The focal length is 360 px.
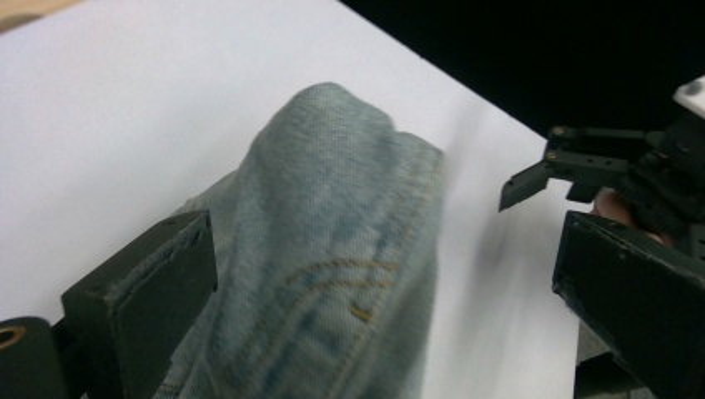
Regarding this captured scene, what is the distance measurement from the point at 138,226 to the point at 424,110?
0.280 meters

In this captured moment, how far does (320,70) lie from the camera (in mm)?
352

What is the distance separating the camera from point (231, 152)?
0.276 metres

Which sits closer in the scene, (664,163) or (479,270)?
(664,163)

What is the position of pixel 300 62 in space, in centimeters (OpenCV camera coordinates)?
(-5.1, -13.3, 34.8)

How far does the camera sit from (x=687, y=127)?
18.8 centimetres

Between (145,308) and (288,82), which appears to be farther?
(288,82)

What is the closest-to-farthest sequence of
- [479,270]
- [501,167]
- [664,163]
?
[664,163], [479,270], [501,167]

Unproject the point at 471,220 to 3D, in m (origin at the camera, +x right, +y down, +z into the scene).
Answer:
(0.107, 0.018, 0.325)

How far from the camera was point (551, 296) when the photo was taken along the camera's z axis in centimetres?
31.5

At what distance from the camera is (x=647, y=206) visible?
0.224 m

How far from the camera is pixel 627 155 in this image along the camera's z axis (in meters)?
0.230

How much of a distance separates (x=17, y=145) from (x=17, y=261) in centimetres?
7.9

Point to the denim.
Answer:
(333, 250)

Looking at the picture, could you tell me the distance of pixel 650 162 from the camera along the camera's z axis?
21.6cm

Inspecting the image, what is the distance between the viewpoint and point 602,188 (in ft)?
0.865

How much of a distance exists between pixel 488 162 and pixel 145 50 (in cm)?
32.9

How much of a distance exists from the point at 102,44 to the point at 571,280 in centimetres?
35.1
